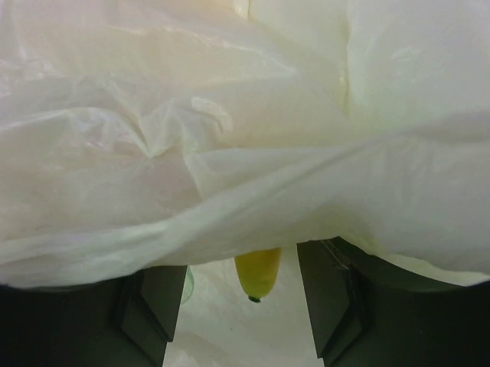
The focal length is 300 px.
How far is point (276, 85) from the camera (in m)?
0.200
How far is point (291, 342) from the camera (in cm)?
21.5
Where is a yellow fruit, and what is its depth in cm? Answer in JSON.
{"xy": [259, 274], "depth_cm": 16.2}
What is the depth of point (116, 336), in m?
0.068
